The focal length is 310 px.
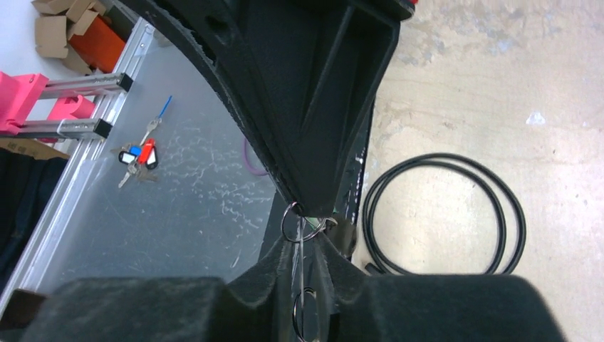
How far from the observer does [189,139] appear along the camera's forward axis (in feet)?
1.665

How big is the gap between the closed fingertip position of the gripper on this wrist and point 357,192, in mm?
233

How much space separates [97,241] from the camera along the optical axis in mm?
494

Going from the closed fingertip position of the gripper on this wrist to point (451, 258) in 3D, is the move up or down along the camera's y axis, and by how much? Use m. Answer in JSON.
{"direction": "down", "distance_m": 0.058}

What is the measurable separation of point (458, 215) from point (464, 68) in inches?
7.51

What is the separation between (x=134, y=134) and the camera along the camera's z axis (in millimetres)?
566

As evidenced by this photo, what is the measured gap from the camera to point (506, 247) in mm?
297

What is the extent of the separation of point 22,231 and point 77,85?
344mm

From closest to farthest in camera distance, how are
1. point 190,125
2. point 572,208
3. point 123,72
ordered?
point 572,208 < point 190,125 < point 123,72

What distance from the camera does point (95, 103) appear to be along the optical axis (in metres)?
0.658

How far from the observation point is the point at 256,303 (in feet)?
0.232

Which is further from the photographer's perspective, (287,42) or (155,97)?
(155,97)

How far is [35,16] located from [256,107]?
2.613 m

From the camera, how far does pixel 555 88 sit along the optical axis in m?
0.336

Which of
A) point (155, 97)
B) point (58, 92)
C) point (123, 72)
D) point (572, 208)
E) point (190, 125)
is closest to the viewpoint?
point (572, 208)

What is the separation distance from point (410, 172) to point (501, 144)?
0.099m

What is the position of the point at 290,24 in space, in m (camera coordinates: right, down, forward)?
(-0.006, -0.050, 0.102)

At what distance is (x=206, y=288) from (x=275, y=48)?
82mm

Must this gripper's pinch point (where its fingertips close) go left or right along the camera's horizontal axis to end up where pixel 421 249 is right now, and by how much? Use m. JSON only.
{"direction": "right", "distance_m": 0.121}

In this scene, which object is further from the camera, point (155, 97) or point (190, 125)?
point (155, 97)

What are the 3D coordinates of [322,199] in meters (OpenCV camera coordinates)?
(0.006, 0.010, 0.125)

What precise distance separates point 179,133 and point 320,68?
46.9 cm

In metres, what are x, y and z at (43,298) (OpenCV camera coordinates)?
(-0.028, 0.013, 0.033)

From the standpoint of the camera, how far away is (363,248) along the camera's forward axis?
0.348 metres

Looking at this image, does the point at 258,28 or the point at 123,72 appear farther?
the point at 123,72

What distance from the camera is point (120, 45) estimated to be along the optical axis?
2.159m

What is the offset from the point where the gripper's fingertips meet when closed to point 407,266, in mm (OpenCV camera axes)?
(106, 69, 175)
